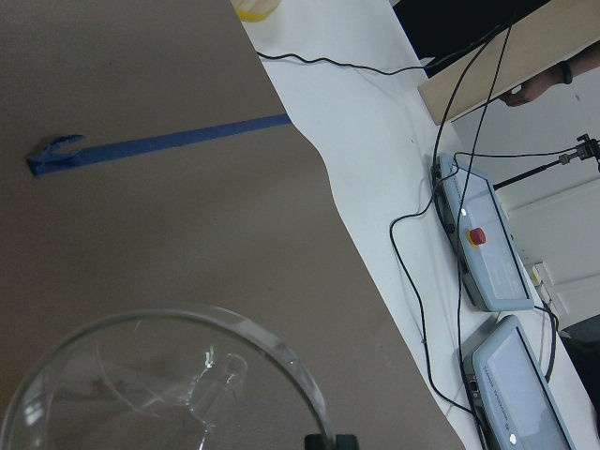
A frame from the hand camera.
**Question:** Which of these is closer to the viewer: the spot at pixel (562,52) or the spot at pixel (340,268)?
**Answer:** The closer one is the spot at pixel (340,268).

**Question:** Camera-to-spot at pixel (127,150) range? Use meters.
**Answer:** 0.266 m.

**Question:** Of the spot at pixel (67,227) and the spot at pixel (590,26), which lies nearer to the camera?
**Answer:** That would be the spot at pixel (67,227).

**Question:** What's the straight distance from the spot at pixel (127,150) over to the spot at pixel (590,26)? Use meters.
**Answer:** Straight line: 0.788 m.

**Question:** For this image, determine the depth of the spot at pixel (360,217). Use meters.
**Answer:** About 0.601 m.

**Question:** What's the distance to the spot at pixel (433,321) from the camera position? Use meters.
**Answer:** The camera is 0.638 m from the spot at pixel (433,321).

